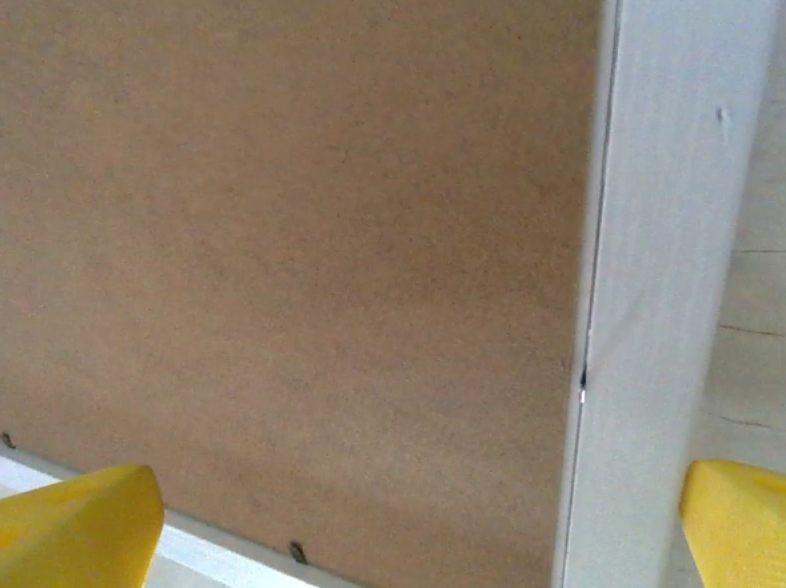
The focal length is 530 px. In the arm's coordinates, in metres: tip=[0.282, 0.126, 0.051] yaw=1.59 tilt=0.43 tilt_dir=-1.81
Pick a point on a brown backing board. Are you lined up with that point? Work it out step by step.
Brown backing board: pixel (286, 211)
Where the gripper would land: (472, 402)
Gap right in the image ~ -0.047 m
Gap up in the image ~ 0.041 m
Image right, in the arm's axes = (cos(yaw), sin(yaw)) = (cos(1.59), sin(1.59)) = (-0.019, 1.000)
Image up, in the arm's axes = (-sin(yaw), cos(yaw)) = (-1.000, -0.019)
Move = gap right * image right + gap up * image up = -0.047 * (-0.019, 1.000) + 0.041 * (-1.000, -0.019) = (-0.040, -0.048) m
New position = tip + move = (0.282, 0.126) + (-0.040, -0.048) = (0.242, 0.078) m
Distance to move = sqrt((-0.040)**2 + (-0.048)**2) = 0.062 m
Lined up (within 0.02 m)? 0.062 >= 0.02, so no
